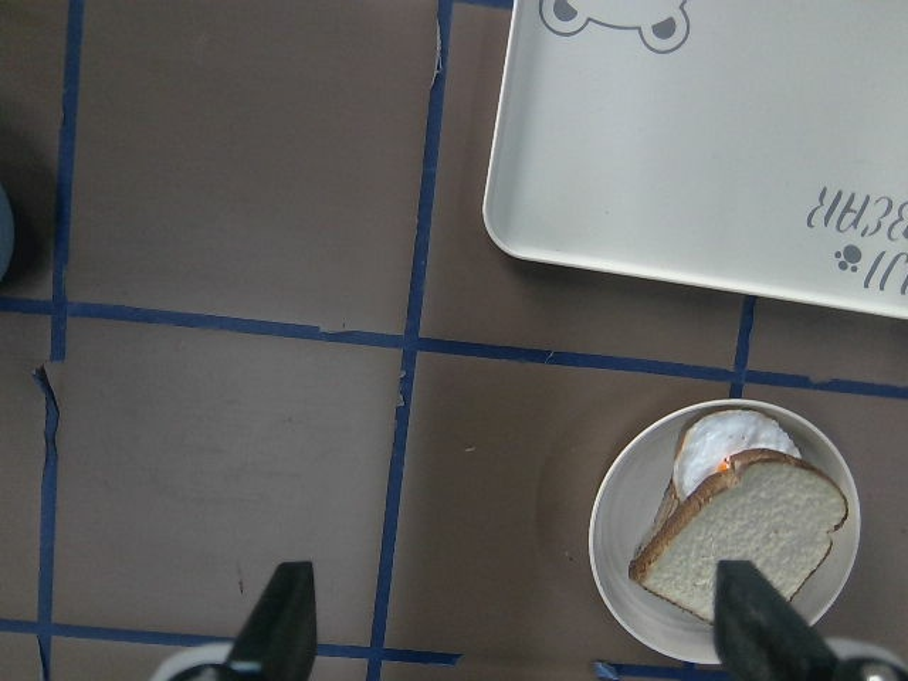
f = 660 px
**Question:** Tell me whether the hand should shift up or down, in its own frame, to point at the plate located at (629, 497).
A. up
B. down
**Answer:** B

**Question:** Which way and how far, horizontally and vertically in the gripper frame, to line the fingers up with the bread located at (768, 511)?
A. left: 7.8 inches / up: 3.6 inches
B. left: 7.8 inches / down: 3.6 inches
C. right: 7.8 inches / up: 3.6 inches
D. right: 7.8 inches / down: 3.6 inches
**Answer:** D

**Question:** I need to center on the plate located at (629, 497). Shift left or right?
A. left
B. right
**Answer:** B

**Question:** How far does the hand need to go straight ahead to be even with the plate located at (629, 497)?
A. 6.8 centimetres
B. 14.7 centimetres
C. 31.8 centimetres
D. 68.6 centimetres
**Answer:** C

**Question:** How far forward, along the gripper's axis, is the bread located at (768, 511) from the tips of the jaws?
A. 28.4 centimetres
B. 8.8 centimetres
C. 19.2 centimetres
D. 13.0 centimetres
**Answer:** A

